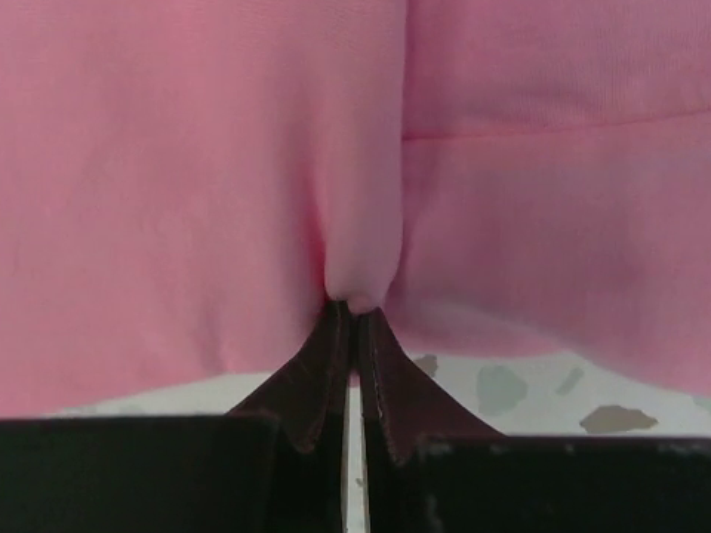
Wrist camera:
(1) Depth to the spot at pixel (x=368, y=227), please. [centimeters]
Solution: 13.2 cm
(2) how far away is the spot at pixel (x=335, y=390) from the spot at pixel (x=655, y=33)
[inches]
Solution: 3.6 in
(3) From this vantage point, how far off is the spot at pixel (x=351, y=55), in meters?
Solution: 0.113 m
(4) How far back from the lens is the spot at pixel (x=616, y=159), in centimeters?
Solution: 12.5 cm
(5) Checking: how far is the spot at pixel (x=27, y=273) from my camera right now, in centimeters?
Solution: 15.4 cm
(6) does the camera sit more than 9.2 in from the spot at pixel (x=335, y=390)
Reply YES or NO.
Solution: NO
